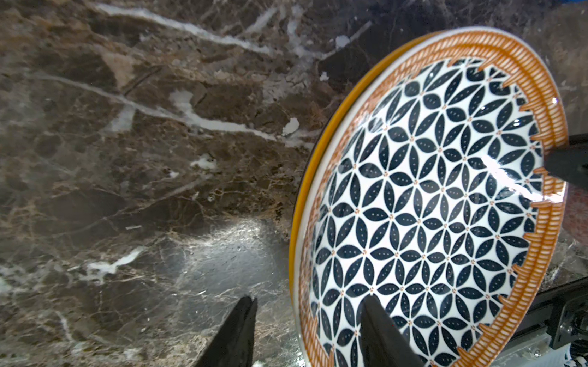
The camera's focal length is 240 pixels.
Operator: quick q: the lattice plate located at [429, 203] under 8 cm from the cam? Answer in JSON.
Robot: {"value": false}
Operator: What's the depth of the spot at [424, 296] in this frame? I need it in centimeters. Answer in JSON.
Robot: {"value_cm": 16.8}
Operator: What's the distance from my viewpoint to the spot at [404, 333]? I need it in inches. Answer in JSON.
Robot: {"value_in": 6.4}
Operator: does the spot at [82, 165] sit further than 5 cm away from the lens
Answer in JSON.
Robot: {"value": true}
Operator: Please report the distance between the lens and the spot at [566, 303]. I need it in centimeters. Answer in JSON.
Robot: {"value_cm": 28.5}
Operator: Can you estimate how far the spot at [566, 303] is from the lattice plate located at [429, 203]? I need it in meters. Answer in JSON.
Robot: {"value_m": 0.312}
